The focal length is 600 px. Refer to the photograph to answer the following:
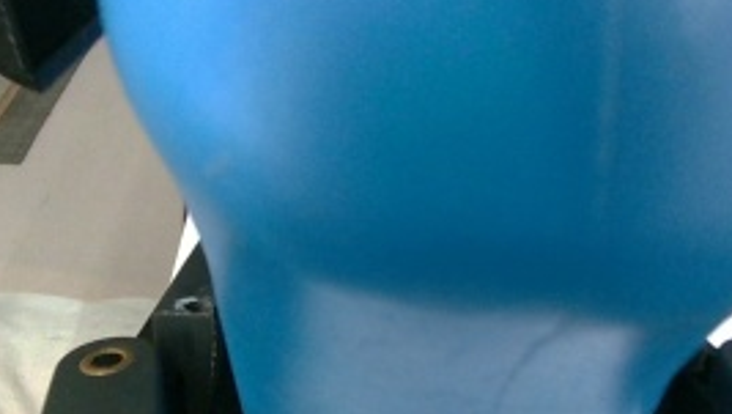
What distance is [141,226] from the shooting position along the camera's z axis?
1.170m

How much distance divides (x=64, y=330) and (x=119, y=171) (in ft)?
3.000

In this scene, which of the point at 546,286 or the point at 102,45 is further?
the point at 102,45

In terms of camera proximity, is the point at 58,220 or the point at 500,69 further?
the point at 58,220

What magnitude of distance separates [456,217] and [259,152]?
0.015 meters

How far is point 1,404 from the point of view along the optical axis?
1.241 feet

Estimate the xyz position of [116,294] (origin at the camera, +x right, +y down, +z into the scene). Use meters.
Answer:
(-0.459, 0.162, 1.077)

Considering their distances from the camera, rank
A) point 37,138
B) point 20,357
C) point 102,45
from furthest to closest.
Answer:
point 102,45 > point 37,138 > point 20,357

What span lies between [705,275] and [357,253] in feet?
0.085

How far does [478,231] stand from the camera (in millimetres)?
42

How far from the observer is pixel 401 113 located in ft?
0.131

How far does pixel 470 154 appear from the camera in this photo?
4.1 cm

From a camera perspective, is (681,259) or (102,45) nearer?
(681,259)

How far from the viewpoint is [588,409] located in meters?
0.060

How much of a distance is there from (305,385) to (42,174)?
4.514ft

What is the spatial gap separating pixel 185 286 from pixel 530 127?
0.217 feet

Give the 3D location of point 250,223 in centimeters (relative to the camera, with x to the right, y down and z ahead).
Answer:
(-0.9, 0.1, 4.6)

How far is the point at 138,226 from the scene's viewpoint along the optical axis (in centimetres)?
117.0

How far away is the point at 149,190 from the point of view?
122.5 centimetres

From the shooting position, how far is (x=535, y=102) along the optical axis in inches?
1.56

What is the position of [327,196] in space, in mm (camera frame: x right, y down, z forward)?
(-3, -1, 43)

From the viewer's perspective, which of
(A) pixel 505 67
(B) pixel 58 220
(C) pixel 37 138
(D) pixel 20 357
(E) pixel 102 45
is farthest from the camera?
(E) pixel 102 45

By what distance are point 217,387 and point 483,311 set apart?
44 millimetres
